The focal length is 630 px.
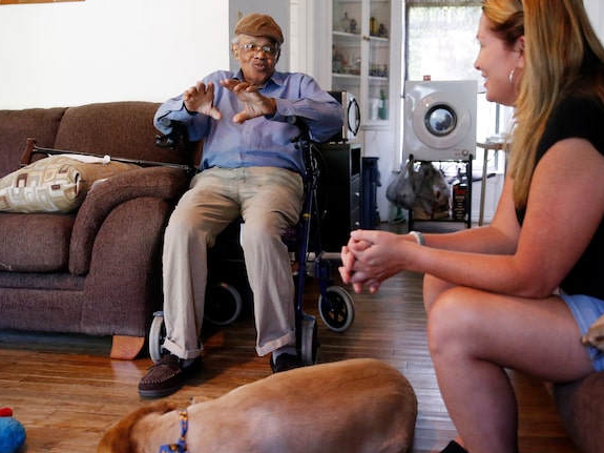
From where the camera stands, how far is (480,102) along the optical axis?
6517 mm

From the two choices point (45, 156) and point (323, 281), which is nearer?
point (323, 281)

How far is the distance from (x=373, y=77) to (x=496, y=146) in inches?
63.6

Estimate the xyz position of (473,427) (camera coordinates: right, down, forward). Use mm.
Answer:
(311, 364, 1131)

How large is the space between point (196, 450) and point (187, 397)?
0.68 m

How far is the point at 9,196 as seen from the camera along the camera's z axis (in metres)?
2.52

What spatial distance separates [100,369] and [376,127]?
177 inches

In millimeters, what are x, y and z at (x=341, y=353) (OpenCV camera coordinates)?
(150, 473, 2333)

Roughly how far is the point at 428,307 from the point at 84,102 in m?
2.76

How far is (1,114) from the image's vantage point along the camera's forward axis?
10.6ft

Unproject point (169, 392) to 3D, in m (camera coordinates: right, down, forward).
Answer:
(-0.42, 0.52, 2.00)

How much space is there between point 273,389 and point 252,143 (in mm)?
1335

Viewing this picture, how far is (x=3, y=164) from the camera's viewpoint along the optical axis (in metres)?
3.11

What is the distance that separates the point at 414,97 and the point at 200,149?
322cm

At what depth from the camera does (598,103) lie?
101 cm

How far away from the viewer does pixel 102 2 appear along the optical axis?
3431 mm

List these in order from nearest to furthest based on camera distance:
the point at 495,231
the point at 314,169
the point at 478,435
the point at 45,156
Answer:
the point at 478,435 → the point at 495,231 → the point at 314,169 → the point at 45,156

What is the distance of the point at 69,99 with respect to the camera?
3571 millimetres

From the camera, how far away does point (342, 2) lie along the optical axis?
5.88 m

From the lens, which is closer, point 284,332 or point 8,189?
point 284,332

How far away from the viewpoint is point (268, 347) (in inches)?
83.0

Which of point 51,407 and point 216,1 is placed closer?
point 51,407

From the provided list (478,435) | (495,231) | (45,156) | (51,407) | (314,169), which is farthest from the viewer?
(45,156)
